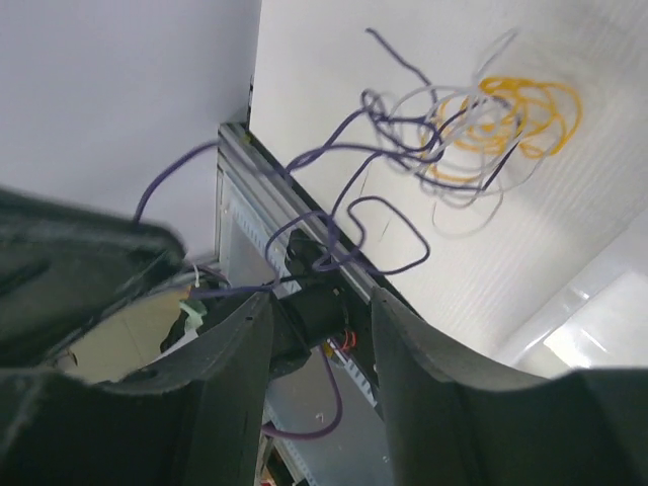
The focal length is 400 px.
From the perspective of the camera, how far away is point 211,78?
1.697ft

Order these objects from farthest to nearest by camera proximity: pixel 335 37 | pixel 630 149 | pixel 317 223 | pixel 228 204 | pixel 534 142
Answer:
pixel 228 204, pixel 317 223, pixel 335 37, pixel 534 142, pixel 630 149

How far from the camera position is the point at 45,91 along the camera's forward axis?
415 mm

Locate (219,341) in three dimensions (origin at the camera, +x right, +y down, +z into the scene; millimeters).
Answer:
(-25, 22, 93)

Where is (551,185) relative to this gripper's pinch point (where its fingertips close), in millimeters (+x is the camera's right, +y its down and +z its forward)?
(135, -54, 82)

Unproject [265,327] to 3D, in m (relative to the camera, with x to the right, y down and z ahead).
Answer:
(-0.020, 0.026, 0.132)

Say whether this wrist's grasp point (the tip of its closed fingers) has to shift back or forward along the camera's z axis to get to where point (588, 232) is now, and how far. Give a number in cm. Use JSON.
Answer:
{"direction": "forward", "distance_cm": 7.3}

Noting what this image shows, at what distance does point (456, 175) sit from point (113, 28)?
0.387m

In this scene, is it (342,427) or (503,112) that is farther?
(342,427)

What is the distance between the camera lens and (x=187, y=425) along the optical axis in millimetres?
59

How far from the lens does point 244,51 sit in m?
0.514

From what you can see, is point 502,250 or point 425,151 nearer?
point 502,250

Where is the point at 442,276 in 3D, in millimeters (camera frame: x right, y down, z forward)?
(95, 23, 320)

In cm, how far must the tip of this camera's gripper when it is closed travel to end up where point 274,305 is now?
24.5

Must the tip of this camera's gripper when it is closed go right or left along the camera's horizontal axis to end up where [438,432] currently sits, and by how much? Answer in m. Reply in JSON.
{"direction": "right", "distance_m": 0.020}

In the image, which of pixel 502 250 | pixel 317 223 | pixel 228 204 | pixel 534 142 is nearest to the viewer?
pixel 534 142

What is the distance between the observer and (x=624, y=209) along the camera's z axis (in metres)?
0.205

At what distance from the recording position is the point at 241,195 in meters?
0.577

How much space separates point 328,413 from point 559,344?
39.1 centimetres

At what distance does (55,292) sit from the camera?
0.361 feet

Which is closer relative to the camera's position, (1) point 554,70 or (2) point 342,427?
(1) point 554,70

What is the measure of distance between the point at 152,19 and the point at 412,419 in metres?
0.493

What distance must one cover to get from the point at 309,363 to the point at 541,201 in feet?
1.367

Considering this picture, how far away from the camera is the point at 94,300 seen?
11.5cm

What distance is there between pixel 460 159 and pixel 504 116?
4.2 cm

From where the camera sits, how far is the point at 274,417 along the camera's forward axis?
78.1 centimetres

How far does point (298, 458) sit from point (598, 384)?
807 mm
